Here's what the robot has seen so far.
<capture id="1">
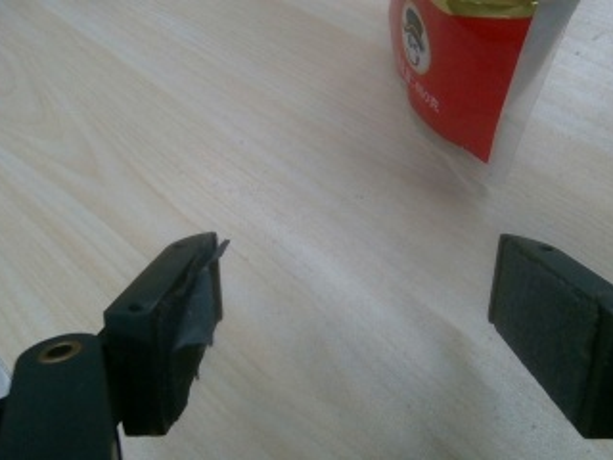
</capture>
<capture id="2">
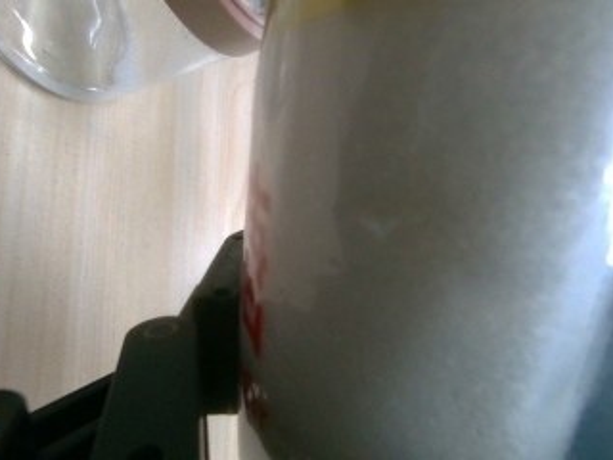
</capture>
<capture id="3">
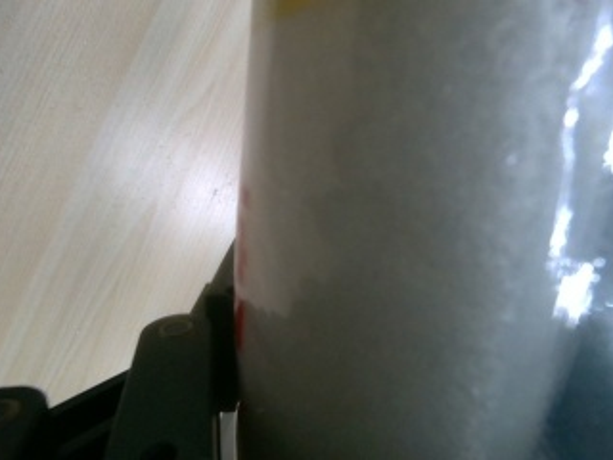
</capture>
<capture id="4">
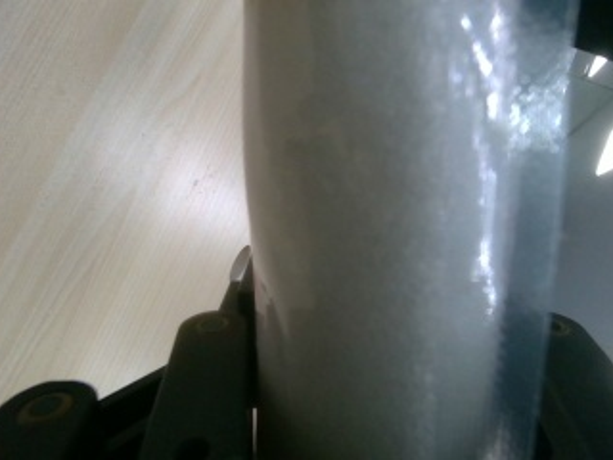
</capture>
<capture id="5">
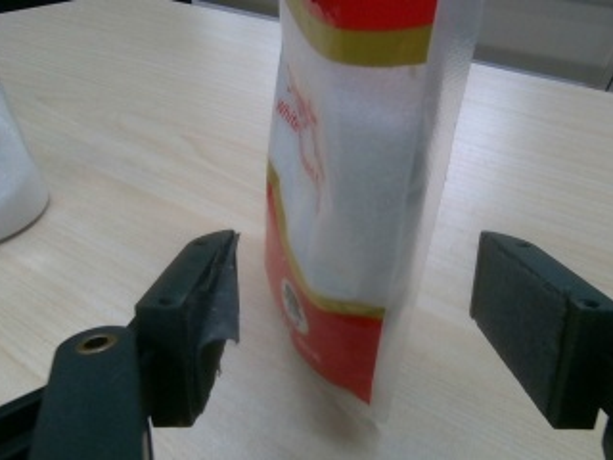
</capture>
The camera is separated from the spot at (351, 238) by 11cm.
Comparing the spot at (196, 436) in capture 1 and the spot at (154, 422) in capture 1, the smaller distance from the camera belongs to the spot at (154, 422) in capture 1.
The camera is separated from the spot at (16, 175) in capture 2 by 15cm.
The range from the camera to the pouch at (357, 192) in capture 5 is 10cm.
